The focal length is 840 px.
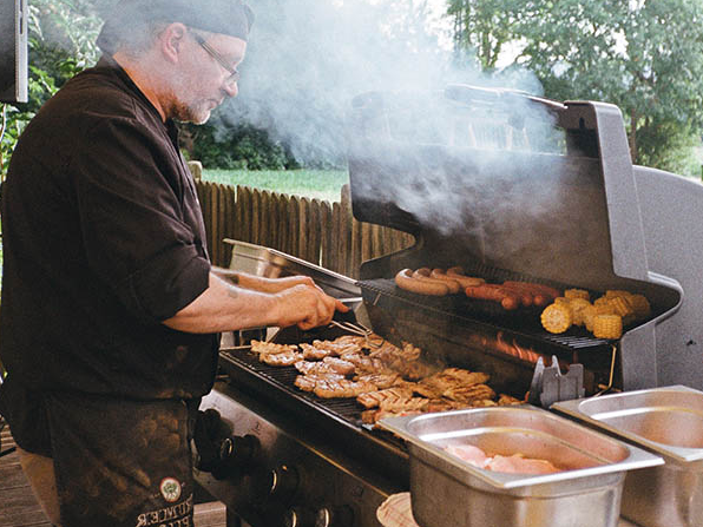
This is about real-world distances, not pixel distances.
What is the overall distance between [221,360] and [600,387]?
1.35 m

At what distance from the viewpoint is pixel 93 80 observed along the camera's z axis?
2258mm

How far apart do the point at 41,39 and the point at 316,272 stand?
23.9ft

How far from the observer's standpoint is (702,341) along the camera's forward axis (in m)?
2.29

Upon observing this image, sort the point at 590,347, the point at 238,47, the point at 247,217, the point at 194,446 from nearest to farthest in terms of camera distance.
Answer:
the point at 590,347, the point at 238,47, the point at 194,446, the point at 247,217

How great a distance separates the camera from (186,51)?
231cm

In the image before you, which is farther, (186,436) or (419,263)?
(419,263)

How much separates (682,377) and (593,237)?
45cm

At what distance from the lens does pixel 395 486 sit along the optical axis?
6.36 ft

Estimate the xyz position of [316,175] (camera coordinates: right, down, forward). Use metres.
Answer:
(-0.61, -1.58, 15.07)

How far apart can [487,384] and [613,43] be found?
37.2 ft

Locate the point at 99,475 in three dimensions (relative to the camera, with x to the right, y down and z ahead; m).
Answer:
(-0.65, 0.55, 2.28)

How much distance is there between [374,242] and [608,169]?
10.6 ft

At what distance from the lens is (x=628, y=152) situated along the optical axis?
1.88 m

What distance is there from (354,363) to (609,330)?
92 cm

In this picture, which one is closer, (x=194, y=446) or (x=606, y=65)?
(x=194, y=446)

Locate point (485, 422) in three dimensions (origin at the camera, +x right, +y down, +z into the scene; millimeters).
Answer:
(297, 353, 1859)

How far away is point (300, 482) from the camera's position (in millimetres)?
2220

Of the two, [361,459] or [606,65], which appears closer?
[361,459]

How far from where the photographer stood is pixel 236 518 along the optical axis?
9.43 feet

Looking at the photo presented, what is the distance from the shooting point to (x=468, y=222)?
283 centimetres

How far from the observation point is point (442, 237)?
2984mm

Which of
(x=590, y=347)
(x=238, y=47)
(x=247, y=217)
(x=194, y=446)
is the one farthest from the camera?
(x=247, y=217)
